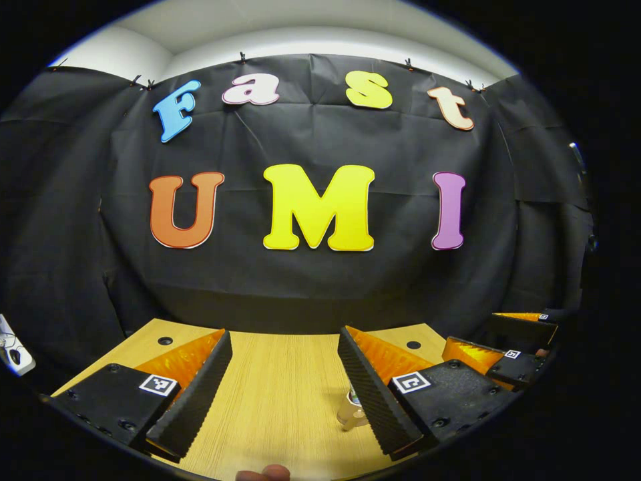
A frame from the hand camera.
camera depth of point x=422, y=237 - 65.0 centimetres.
point x=424, y=206 depth from viewpoint - 65.5 centimetres.
depth at point x=447, y=127 - 65.2 centimetres.
point x=424, y=206 / point x=429, y=315 distance - 42.2 centimetres.
